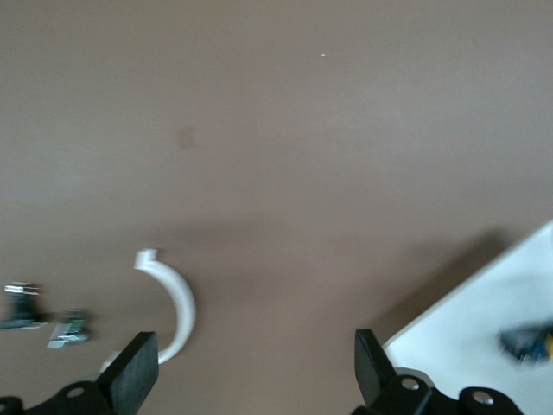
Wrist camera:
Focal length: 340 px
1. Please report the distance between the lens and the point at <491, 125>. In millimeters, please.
The point at <491, 125> sits about 450 millimeters away.
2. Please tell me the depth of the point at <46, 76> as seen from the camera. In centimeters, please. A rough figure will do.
About 45 centimeters from the camera.
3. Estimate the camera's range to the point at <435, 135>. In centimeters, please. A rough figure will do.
I'd estimate 45 centimeters.
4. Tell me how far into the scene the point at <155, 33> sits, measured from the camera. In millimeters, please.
About 444 millimeters.
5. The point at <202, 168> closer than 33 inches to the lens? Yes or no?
yes
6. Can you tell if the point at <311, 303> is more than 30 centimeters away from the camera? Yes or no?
yes
